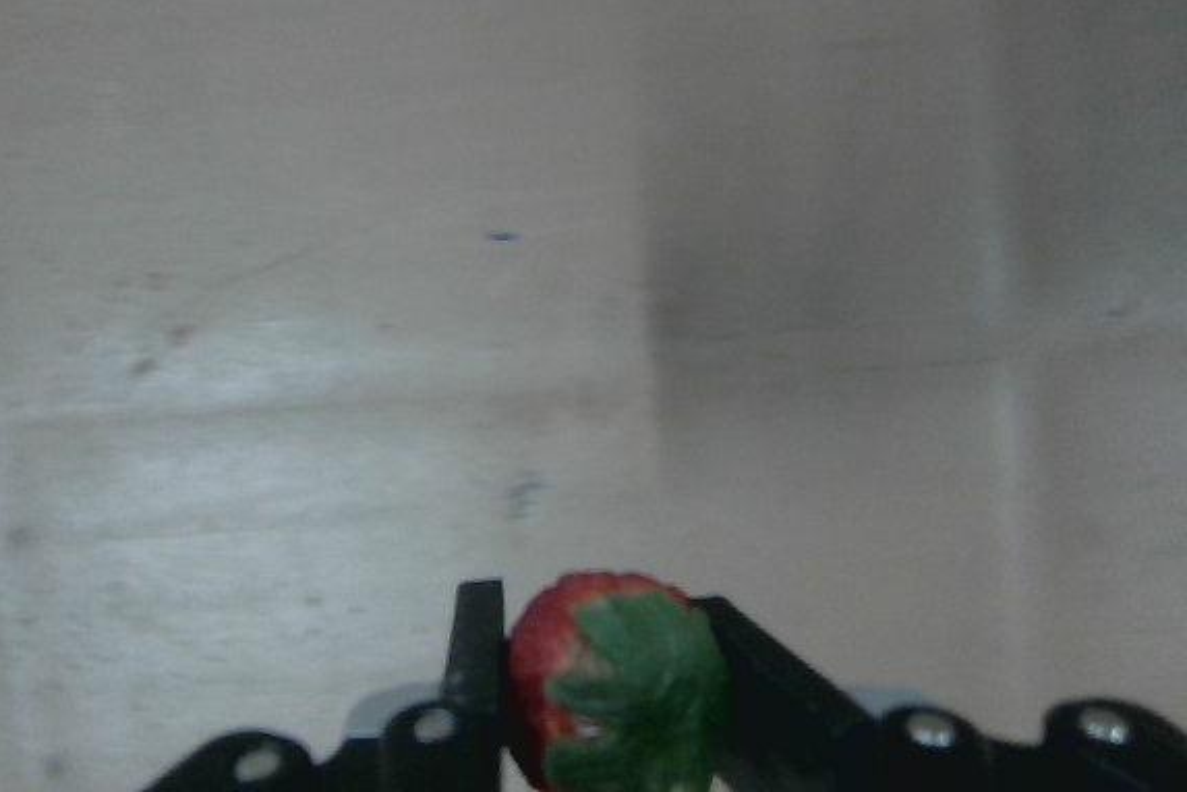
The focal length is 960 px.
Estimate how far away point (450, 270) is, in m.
0.227
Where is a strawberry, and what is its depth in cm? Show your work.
Position in the image: (618, 668)
Edge pixels: (510, 682), (728, 682)
Apparent span = 728 − 510 = 218 px
Physical span ≈ 2.9 cm
Depth = focal length × physical span / apparent span = 960 × 2.9 / 218 = 12.8 cm
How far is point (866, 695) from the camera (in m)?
0.226
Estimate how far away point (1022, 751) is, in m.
0.103
